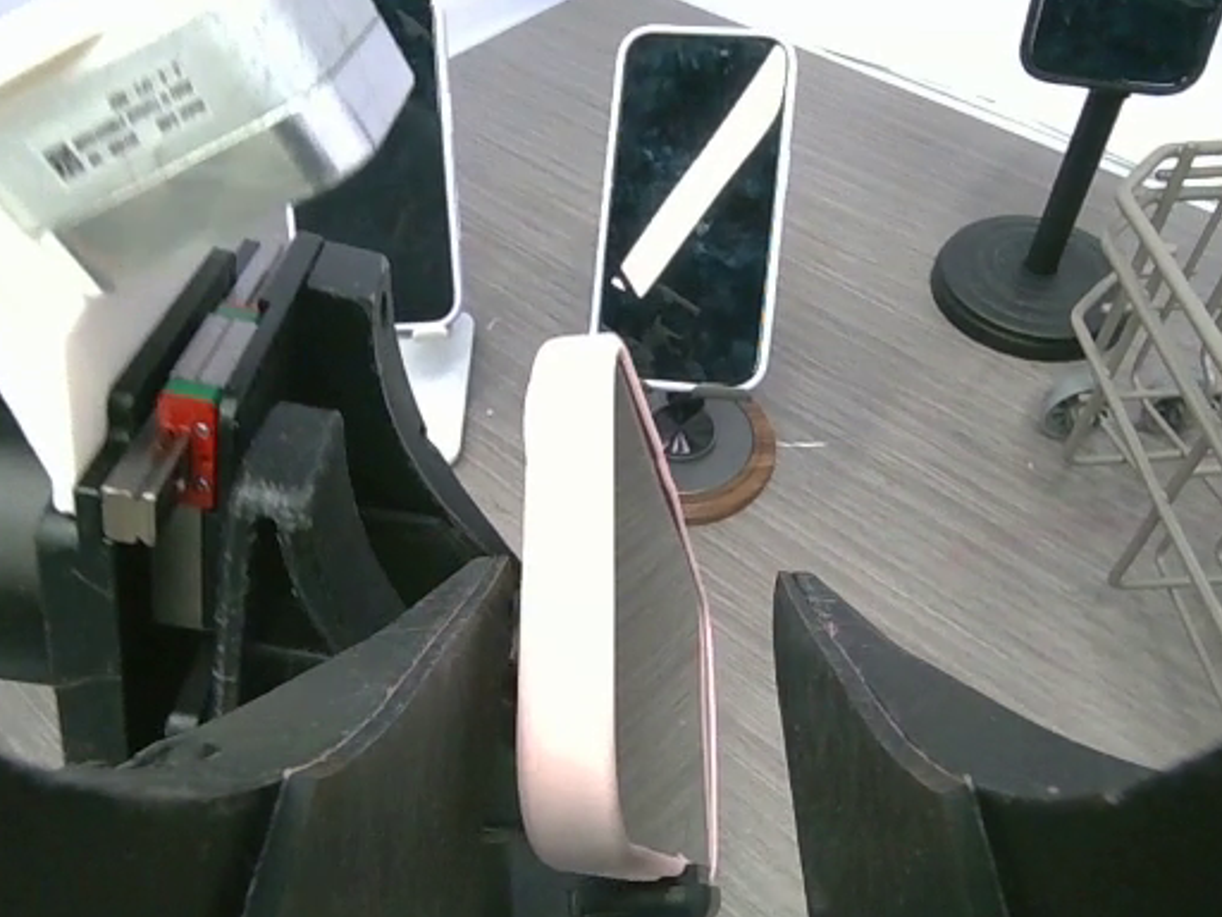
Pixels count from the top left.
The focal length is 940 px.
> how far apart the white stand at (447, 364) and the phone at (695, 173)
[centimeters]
Around 18 centimeters, point to point.
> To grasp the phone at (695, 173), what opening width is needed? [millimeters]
Approximately 75 millimeters.
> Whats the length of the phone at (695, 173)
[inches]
Estimated 6 inches.
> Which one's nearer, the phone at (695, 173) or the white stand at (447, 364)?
The phone is nearer the lens.
